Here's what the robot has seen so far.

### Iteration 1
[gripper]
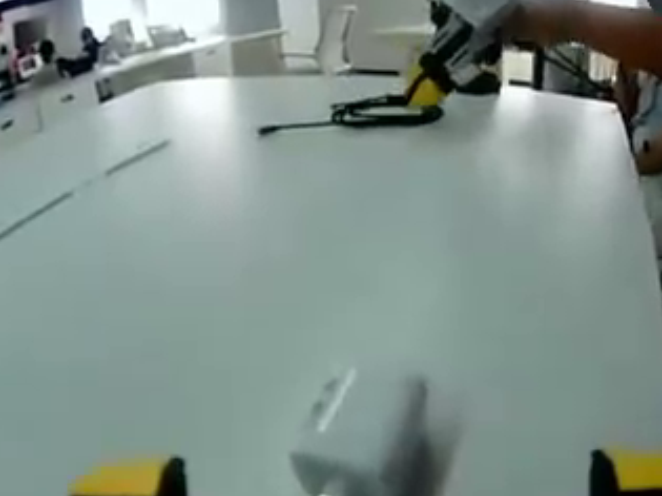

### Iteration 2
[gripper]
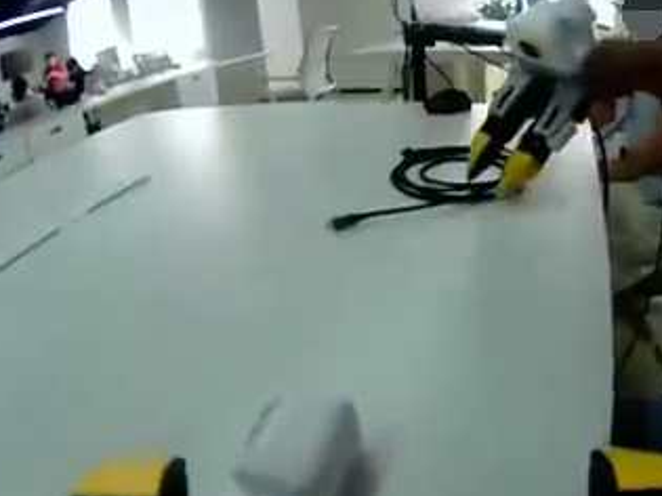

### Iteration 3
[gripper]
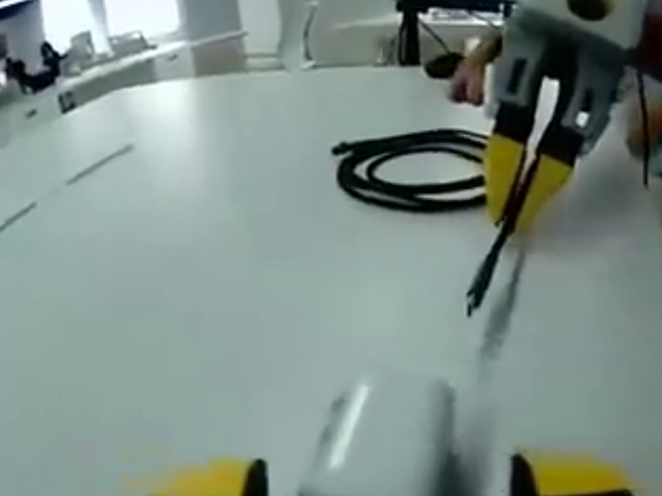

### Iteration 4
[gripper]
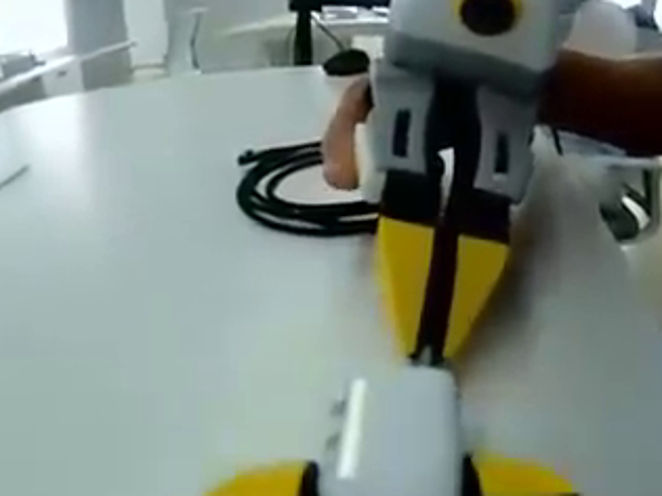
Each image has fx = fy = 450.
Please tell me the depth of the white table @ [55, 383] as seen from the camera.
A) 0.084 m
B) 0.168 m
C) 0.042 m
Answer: B
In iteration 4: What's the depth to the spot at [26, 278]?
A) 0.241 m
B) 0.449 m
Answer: A
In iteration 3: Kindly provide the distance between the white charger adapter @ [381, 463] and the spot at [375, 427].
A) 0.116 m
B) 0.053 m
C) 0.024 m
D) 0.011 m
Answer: D
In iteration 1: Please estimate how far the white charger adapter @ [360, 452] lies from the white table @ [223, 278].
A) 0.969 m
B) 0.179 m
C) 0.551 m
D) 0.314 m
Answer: B
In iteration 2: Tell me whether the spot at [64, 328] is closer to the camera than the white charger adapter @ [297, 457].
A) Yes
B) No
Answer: B
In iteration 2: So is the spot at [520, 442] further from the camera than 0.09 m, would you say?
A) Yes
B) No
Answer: A
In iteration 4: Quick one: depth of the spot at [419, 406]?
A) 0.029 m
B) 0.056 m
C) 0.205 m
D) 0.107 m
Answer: D
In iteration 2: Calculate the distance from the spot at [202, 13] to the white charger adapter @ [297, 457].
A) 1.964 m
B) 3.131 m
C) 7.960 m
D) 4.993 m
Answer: D
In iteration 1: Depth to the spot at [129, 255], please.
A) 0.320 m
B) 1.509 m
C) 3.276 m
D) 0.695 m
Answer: A
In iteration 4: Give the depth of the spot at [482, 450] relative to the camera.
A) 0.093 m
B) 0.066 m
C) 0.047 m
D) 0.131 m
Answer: D
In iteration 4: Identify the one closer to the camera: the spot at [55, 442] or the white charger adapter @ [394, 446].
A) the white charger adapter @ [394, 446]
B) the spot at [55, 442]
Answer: A
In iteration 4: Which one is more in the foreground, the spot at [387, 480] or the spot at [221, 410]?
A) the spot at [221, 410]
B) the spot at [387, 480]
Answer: B
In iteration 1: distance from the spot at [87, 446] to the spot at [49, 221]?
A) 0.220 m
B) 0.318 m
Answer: B
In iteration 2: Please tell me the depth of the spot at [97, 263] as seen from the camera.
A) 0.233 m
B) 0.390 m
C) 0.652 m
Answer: B
